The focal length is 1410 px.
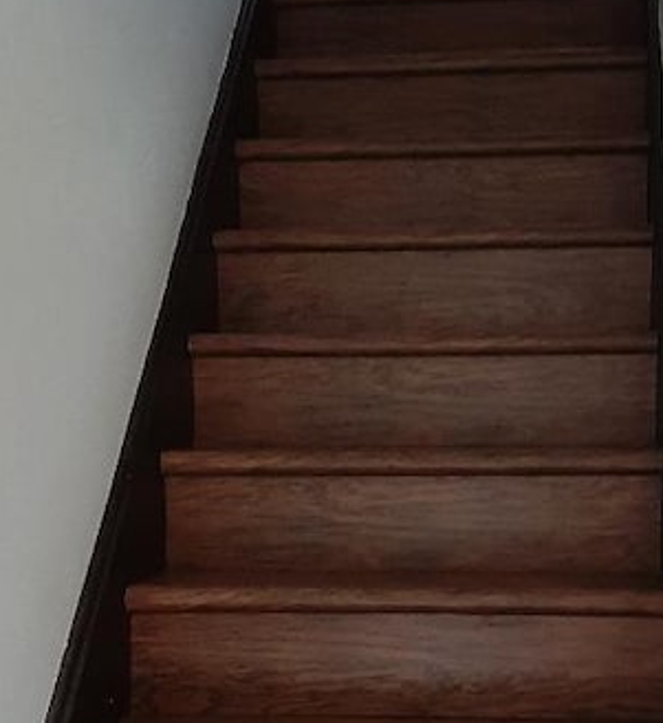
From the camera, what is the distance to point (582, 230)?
2458 mm

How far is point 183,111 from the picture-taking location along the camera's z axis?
100 inches

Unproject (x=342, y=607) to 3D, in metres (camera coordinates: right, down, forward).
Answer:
(0.02, 0.35, 2.01)

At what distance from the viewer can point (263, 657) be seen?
81.1 inches

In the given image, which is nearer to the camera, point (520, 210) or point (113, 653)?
point (113, 653)

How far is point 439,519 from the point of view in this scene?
2.18 metres

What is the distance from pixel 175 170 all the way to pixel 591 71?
2.92 ft

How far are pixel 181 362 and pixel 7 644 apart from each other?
2.51ft

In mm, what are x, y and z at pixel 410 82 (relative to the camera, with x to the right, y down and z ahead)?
(163, -571, 2875)

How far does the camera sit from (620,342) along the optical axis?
2.26m

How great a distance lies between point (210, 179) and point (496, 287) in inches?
22.7

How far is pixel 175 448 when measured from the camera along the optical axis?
2328mm

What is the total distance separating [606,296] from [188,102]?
84 cm

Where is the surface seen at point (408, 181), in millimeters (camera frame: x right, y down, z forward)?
(148, -343, 2677)

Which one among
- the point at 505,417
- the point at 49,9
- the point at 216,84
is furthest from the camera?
the point at 216,84

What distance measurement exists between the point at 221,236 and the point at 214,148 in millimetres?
209

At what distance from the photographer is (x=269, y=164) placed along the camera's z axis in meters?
2.75

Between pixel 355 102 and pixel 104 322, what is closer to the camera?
pixel 104 322

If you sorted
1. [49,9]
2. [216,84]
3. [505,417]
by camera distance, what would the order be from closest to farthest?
[49,9] → [505,417] → [216,84]

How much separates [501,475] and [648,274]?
0.52 meters

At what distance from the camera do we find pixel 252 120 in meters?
2.95

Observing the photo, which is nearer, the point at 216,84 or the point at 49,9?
the point at 49,9

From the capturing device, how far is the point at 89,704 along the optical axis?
191 centimetres
